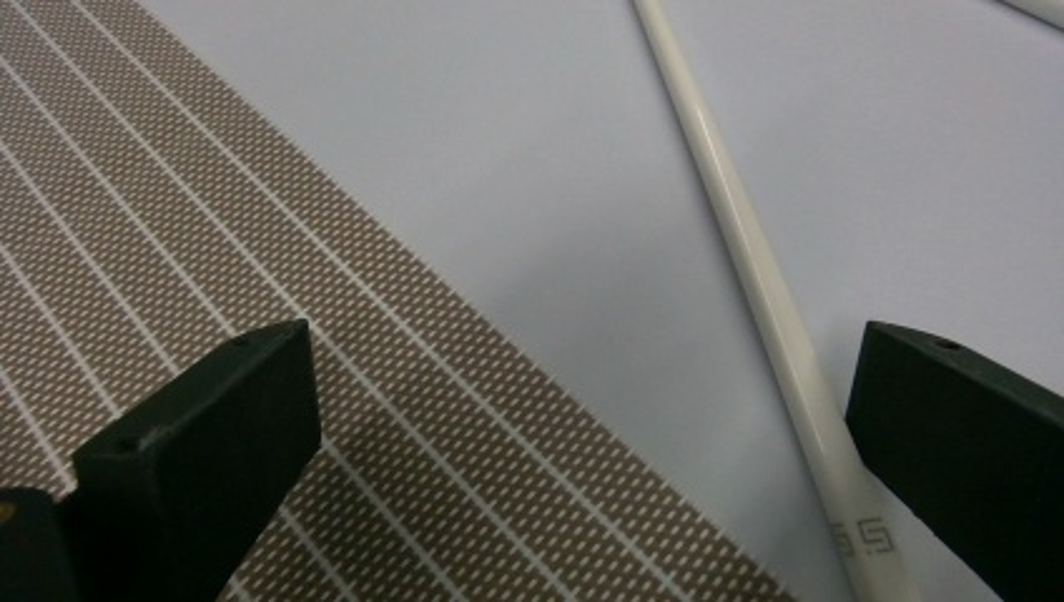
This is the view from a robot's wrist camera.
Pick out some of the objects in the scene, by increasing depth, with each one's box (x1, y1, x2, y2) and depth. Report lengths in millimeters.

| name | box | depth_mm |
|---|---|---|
| white plastic stick | [635, 0, 918, 602] | 92 |
| brown striped placemat | [0, 0, 790, 599] | 125 |

